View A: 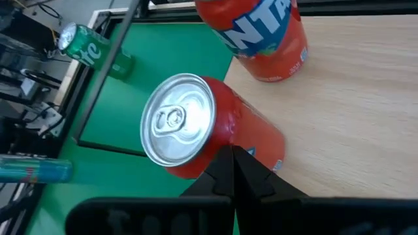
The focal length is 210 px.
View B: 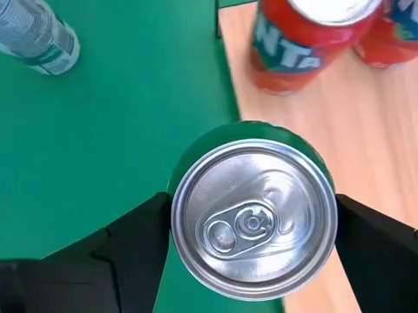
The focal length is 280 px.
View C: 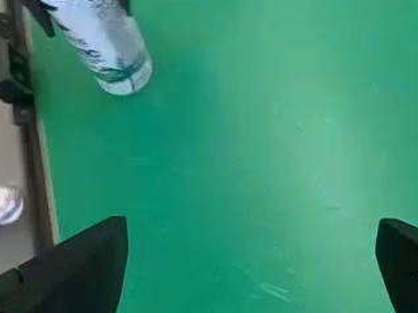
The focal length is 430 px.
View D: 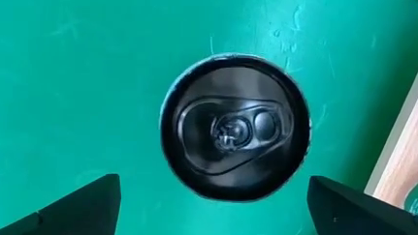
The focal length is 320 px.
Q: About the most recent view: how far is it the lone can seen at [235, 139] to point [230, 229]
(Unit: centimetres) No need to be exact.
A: ~20 centimeters
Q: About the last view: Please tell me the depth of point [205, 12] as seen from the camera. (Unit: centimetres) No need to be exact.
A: ~26 centimeters
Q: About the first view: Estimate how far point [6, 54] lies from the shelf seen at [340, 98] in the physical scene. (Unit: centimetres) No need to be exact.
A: ~366 centimeters
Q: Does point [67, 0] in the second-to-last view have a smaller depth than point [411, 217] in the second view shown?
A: nope
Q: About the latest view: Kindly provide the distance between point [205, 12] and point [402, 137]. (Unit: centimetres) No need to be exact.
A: ~18 centimeters
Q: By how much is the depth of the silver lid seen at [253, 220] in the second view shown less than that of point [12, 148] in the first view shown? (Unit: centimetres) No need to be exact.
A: 38 centimeters
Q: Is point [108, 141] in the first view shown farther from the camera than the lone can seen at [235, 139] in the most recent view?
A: yep
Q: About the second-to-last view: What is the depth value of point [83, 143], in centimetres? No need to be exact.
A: ~42 centimeters
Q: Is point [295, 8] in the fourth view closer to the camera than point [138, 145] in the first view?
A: yep
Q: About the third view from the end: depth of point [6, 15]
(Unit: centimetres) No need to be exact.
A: ~20 centimeters
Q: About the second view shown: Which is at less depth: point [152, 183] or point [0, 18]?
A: point [0, 18]
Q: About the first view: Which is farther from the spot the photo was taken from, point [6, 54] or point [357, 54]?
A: point [6, 54]
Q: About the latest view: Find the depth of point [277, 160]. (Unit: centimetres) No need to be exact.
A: ~12 centimeters
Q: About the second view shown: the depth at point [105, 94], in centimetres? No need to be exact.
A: ~30 centimeters
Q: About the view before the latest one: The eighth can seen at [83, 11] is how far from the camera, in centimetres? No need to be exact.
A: ~30 centimeters
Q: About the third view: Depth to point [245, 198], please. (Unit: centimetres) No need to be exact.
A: ~39 centimeters
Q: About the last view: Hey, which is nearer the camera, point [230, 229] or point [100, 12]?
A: point [100, 12]
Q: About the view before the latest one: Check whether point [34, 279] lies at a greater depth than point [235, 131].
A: nope
